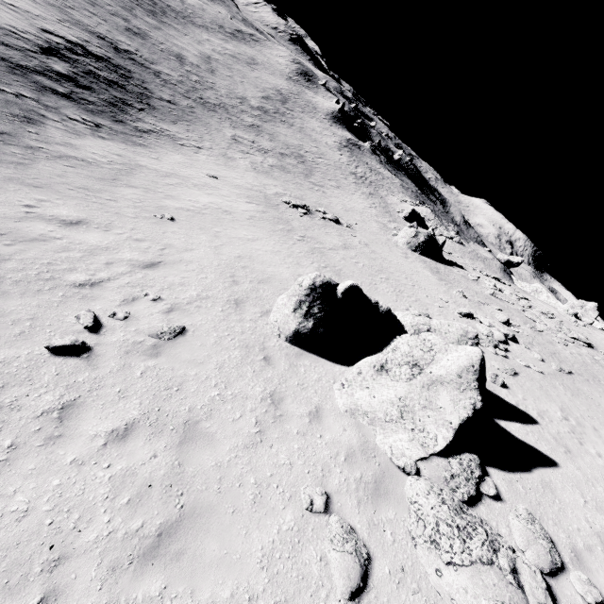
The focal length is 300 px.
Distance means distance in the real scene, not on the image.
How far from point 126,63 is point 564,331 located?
49121 mm

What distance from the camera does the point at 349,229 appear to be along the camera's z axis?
90.5 feet

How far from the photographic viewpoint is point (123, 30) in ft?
139

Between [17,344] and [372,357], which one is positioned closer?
[17,344]

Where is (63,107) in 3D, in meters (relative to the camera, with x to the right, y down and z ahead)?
(-15.02, -12.28, 19.03)

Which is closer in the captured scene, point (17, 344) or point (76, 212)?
point (17, 344)

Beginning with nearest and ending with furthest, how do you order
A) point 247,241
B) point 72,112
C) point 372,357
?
point 372,357 < point 247,241 < point 72,112

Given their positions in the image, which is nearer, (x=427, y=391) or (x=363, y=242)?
(x=427, y=391)

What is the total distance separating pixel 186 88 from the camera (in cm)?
4212

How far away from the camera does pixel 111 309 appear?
26.9 feet

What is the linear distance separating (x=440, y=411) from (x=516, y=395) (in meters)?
5.58

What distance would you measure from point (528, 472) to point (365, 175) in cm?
6455

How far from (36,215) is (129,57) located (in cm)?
3893

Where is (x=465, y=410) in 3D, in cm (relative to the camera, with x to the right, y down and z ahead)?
(415, 274, 765)

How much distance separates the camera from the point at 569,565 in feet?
20.5

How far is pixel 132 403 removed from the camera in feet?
20.5

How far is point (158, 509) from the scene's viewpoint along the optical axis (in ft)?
16.2

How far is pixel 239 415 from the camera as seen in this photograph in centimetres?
688

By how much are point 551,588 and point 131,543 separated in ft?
25.2

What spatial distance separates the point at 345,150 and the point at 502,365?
70.4 meters

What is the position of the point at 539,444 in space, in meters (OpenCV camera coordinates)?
(7.23, 4.36, 9.20)

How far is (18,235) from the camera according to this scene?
904 centimetres

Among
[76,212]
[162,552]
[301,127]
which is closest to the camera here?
[162,552]
